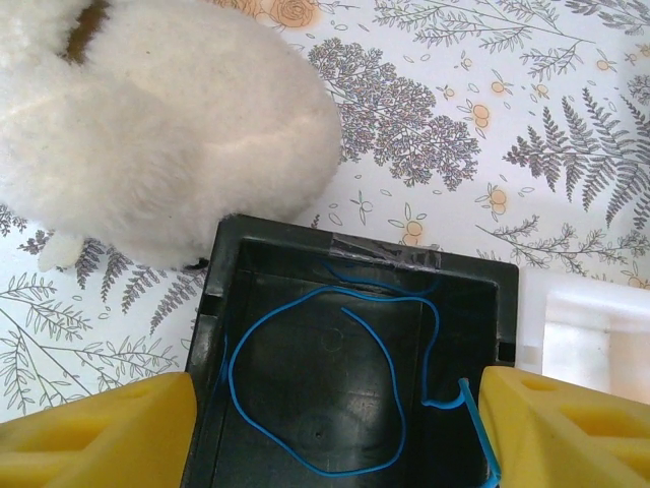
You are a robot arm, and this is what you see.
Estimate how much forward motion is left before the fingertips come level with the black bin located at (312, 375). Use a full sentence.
Along the gripper's pointing direction, the black bin lies ahead of the fingertips by 9.0cm.
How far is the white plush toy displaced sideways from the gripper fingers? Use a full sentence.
Laterally, the white plush toy lies away from the gripper tips by 4.7cm to the left.
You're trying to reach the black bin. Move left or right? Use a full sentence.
To center on the black bin, the arm must translate left.
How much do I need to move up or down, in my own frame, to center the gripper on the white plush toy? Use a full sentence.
To bring the jaws onto the white plush toy vertically in the wrist view, the gripper should travel 5.2cm up.
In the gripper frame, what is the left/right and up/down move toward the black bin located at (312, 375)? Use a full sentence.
To line the gripper up with the black bin located at (312, 375) in its own frame, it should move 1.1cm to the left and 8.3cm down.
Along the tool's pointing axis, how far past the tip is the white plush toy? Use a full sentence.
Only counting the approach direction, the white plush toy is forward of the fingertip plane by 6.4cm.
